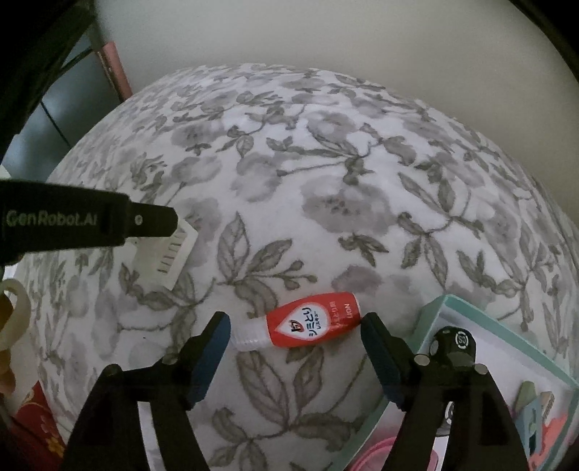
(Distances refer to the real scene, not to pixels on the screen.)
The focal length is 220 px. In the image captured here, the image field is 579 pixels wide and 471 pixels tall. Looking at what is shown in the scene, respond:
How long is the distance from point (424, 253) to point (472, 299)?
0.183 feet

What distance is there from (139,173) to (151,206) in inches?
6.88

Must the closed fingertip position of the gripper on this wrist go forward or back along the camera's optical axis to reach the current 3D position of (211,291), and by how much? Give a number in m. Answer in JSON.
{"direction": "forward", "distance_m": 0.019}

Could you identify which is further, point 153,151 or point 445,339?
point 153,151

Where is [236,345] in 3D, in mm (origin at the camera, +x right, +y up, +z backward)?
(-35, -56, -127)

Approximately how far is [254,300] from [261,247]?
3.9 centimetres

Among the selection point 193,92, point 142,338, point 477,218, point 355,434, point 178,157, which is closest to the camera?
point 355,434

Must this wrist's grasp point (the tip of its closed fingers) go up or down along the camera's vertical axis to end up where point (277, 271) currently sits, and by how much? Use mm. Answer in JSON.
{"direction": "up", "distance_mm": 26}

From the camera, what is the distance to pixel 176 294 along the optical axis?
14.8 cm

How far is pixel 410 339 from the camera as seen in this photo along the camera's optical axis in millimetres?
120

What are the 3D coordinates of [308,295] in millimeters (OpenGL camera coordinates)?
(10, -26, -143)

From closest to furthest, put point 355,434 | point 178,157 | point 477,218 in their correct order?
point 355,434 → point 477,218 → point 178,157

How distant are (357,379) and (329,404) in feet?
0.08

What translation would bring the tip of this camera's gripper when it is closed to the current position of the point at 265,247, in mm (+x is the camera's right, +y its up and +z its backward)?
(-21, 42, -31)

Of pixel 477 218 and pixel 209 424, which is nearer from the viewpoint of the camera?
pixel 209 424

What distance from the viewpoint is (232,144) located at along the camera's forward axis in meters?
0.22

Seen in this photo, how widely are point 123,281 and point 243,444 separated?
16.3cm

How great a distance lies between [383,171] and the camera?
0.602 feet

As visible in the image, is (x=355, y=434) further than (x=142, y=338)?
No

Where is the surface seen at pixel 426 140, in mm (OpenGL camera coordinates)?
(160, 139, -208)

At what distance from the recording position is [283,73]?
32.1cm

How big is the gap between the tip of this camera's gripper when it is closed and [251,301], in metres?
0.03

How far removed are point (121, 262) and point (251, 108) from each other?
24.9 centimetres

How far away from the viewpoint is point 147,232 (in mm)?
106

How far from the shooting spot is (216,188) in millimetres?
190

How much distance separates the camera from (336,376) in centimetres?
11.9

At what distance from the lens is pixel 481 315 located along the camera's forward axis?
0.318 feet
